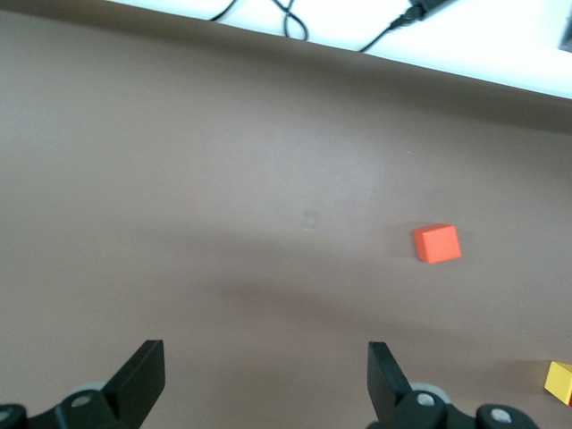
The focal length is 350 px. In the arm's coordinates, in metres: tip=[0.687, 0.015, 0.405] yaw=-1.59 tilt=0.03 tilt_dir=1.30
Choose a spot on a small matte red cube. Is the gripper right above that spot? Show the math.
Small matte red cube: at (435, 240)
Where the gripper would land: (291, 236)
Error right in the picture ≈ 0.218 m
Error up in the picture ≈ -0.003 m
Picture right, in the arm's axes = (cos(yaw), sin(yaw)) = (cos(-1.59), sin(-1.59)) = (-0.019, -1.000)
Picture up, in the arm's axes = (-sin(yaw), cos(yaw)) = (1.000, -0.019)
Move = error right · picture right + error up · picture up = 0.218 · (-0.019, -1.000) + (-0.003) · (1.000, -0.019) = (-0.007, -0.218) m
New position = tip + move = (0.687, 0.015) + (-0.007, -0.218) = (0.680, -0.203) m
Distance to move = √((-0.007)² + (-0.218)²) = 0.218 m
Lined up (within 0.02 m)? 0.218 ≥ 0.02, so no
